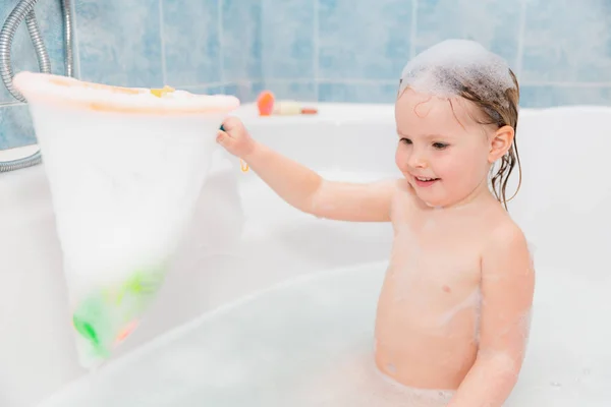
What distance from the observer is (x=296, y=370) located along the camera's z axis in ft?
3.45

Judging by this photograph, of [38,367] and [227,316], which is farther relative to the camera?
[227,316]

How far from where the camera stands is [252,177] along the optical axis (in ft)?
4.72

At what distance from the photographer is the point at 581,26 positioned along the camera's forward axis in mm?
1833

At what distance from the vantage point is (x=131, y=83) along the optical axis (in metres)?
1.45

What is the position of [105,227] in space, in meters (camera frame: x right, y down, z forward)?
(-0.22, 0.03, 0.66)

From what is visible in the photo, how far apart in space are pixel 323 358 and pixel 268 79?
1324 millimetres

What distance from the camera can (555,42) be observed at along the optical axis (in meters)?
1.87

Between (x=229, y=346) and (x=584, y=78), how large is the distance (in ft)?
4.52

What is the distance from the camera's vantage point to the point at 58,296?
3.08 feet

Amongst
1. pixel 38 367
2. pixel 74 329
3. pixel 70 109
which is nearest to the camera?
pixel 70 109

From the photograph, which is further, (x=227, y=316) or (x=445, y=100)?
(x=227, y=316)

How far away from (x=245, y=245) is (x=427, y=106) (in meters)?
0.64

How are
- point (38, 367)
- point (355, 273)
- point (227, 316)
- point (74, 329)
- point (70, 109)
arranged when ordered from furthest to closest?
point (355, 273), point (227, 316), point (38, 367), point (74, 329), point (70, 109)

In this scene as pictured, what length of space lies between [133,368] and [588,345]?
836 millimetres

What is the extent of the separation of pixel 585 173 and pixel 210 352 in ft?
3.18

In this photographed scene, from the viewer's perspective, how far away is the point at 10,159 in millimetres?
1035

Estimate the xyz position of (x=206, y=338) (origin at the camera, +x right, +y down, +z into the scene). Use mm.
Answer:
(-186, 253, 1158)

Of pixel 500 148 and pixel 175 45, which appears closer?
pixel 500 148

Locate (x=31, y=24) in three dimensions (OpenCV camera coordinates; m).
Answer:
(-0.46, -0.30, 1.04)

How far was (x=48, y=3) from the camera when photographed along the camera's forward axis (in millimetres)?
1148

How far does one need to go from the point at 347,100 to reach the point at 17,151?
124cm

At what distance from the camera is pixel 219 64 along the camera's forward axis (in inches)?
73.2
